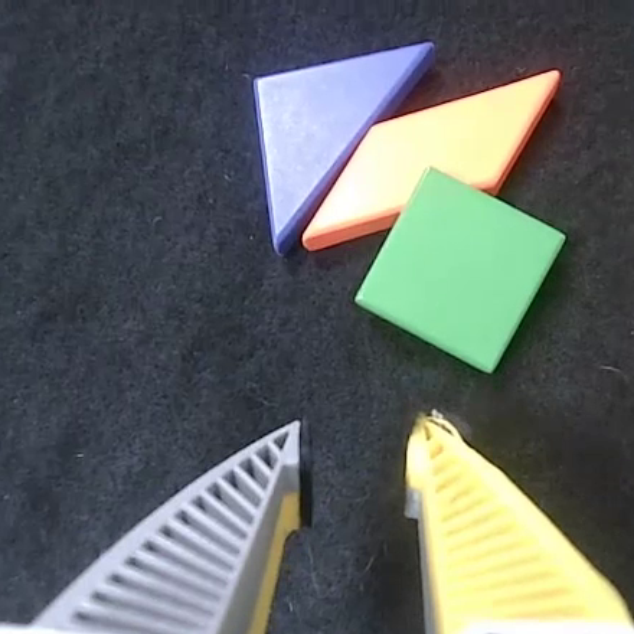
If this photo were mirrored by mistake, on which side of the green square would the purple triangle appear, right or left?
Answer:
right
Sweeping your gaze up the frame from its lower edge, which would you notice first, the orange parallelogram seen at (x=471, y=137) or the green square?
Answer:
the green square
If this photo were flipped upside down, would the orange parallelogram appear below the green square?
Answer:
yes
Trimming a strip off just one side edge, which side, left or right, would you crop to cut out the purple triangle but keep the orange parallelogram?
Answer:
left
